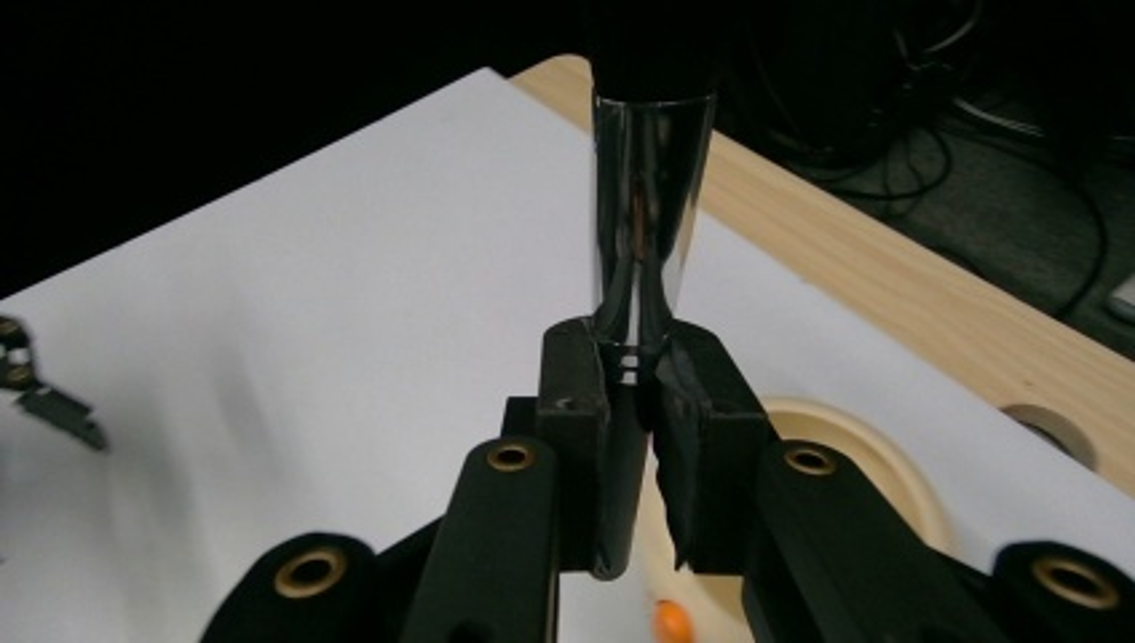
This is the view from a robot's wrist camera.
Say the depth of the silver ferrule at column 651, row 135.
7.1 cm
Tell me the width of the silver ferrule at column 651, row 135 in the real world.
1.3 cm
